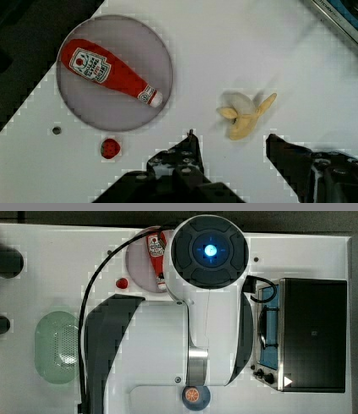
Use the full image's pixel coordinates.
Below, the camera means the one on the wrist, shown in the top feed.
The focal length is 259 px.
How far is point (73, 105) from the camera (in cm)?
56.0
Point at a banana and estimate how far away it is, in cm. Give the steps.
Pixel: (242, 116)
Opposite edges: (245, 136), (247, 96)
Size in pixels = sqrt((247 - 245)^2 + (136 - 96)^2) = 40 px
Physical size ≈ 8.9 cm
Depth = focal length * physical size / size in pixels = 259 * 8.9 / 40 = 57.6 cm
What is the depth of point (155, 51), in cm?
58.0
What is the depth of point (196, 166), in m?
0.116
